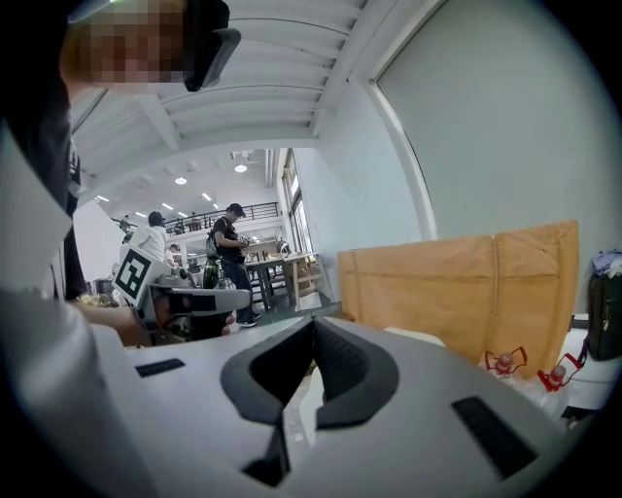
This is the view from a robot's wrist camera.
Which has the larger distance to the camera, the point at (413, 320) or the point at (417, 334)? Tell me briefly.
Looks like the point at (413, 320).

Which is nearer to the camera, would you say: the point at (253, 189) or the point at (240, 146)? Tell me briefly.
That's the point at (240, 146).

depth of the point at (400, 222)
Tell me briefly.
It's roughly 1001 mm from the lens.

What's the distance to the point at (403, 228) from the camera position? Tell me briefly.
Looks like 982 mm.

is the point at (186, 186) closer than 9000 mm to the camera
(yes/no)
Yes

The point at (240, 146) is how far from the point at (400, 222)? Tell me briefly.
They're about 2185 mm apart.

